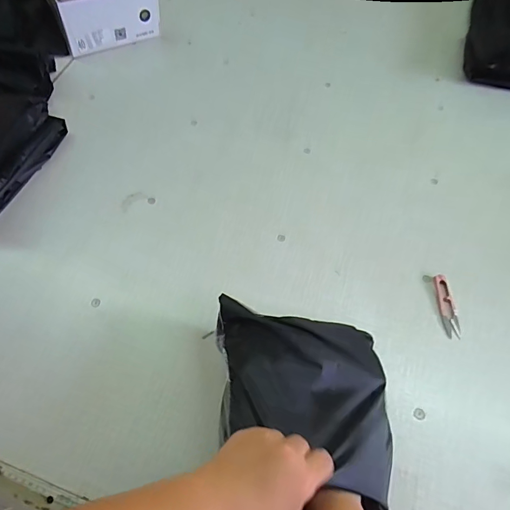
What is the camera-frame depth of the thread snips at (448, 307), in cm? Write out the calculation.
Edges: (437, 274), (454, 338)
True span across the line of sight ≈ 10.3 cm
Span in pixels = √((454 - 437)² + (338 - 274)²) = 66 px
Focal length ≈ 380 px
Depth = focal length · true span / span in pixels = 380 · 10.3 / 66 = 59.3 cm
